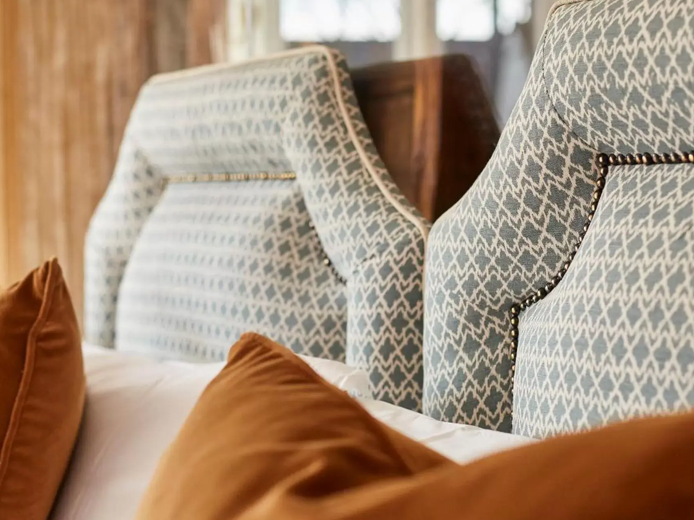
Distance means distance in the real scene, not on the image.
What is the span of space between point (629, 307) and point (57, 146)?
6.86ft

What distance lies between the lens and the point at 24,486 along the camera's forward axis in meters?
0.98

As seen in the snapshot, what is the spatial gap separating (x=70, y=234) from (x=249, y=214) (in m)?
1.33

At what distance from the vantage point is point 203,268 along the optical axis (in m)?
1.49

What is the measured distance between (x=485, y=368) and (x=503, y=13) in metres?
0.48

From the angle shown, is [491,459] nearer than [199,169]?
Yes

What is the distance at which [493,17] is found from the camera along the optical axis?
3.92 ft

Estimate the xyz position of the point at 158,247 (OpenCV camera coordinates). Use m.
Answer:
(-0.34, -0.02, 1.64)

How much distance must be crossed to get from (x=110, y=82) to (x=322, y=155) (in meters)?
1.39

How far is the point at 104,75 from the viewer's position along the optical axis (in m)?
2.50

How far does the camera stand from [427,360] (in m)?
1.09

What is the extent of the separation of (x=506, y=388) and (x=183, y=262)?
0.72m

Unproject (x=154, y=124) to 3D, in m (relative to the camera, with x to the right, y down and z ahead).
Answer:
(-0.36, -0.26, 1.71)

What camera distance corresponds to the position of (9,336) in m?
1.03

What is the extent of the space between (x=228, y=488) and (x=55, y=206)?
2.14 metres

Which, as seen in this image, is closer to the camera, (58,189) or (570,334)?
(570,334)

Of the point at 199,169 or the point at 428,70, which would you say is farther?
the point at 199,169

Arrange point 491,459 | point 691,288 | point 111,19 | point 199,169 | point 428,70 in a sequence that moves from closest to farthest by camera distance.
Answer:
point 491,459 < point 691,288 < point 428,70 < point 199,169 < point 111,19

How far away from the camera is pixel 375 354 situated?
3.85 feet

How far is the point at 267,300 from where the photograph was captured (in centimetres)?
137

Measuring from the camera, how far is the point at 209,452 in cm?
65

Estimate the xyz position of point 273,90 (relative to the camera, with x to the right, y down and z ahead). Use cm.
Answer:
(-11, -26, 138)

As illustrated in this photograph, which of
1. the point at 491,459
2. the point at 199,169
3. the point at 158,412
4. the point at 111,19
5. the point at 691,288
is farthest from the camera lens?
the point at 111,19
